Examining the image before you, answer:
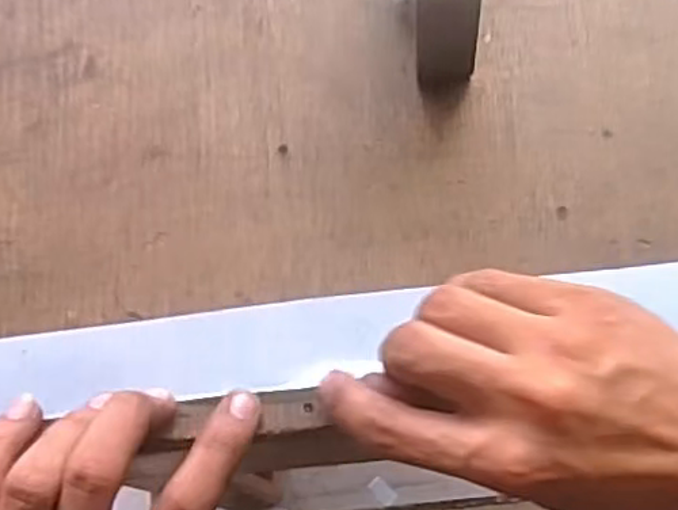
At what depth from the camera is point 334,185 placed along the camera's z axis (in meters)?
0.362

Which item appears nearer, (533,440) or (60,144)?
(533,440)

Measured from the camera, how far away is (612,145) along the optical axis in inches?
14.03

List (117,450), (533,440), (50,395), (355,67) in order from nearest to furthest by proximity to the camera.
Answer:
(533,440)
(117,450)
(50,395)
(355,67)

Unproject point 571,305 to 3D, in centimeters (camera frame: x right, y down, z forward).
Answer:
(8.0, 1.7, 27.6)

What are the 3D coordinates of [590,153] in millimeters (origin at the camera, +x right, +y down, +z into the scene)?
(110, -44, 356)

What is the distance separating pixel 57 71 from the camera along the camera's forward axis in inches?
15.42

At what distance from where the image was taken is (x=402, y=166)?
0.362 meters

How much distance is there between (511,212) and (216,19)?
160 mm

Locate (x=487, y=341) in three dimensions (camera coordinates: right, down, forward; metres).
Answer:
(0.049, 0.028, 0.267)

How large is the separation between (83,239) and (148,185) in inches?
1.38

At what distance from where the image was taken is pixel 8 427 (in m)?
0.325

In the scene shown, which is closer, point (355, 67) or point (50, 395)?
point (50, 395)

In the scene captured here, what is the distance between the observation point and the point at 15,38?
39.9cm

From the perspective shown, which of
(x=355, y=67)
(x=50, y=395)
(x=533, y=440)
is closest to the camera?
(x=533, y=440)

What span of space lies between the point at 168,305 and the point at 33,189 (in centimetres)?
8.0

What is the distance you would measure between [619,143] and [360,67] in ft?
0.391

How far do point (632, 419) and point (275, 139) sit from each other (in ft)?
0.642

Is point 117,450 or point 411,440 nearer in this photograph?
point 411,440

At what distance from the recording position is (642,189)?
1.141ft

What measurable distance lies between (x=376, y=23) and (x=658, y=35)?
128mm

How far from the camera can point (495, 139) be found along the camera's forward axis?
363 mm

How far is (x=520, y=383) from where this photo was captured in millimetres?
255
